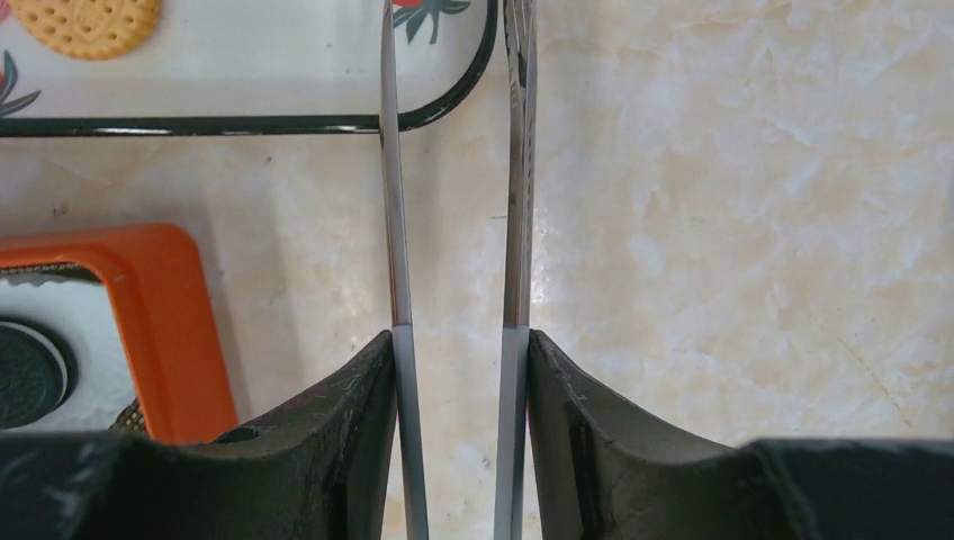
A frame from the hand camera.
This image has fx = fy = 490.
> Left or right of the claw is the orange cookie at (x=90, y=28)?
I'm going with left.
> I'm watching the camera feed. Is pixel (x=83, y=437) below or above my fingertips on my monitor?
In the image, pixel (x=83, y=437) is below the fingertips.
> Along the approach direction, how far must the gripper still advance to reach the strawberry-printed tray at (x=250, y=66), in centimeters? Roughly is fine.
Estimated 11 cm.
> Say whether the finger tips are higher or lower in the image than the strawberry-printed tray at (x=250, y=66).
The finger tips are lower in the image.
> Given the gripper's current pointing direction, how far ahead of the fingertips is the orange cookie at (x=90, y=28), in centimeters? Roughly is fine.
About 10 cm.
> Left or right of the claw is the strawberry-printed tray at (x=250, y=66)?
That's left.
